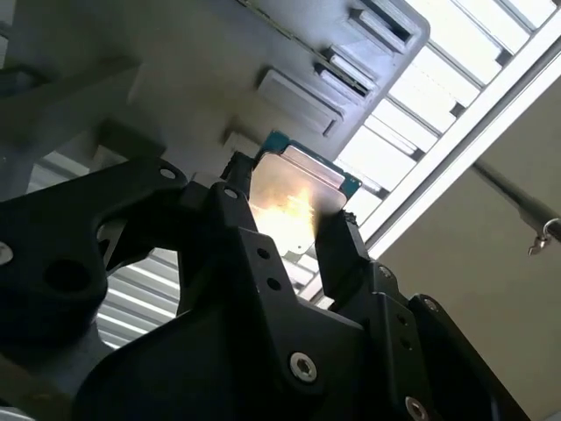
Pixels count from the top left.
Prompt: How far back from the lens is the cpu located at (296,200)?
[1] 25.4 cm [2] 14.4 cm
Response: 2

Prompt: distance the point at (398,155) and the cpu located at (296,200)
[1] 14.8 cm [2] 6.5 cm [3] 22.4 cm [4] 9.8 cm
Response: 1

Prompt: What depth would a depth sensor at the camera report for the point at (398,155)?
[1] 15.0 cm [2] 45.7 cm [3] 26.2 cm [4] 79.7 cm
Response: 3

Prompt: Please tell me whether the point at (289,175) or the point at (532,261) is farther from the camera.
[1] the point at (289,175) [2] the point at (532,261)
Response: 2

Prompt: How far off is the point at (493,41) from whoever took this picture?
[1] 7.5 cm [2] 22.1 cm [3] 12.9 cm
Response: 2

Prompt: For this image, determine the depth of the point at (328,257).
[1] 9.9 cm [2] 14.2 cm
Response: 2

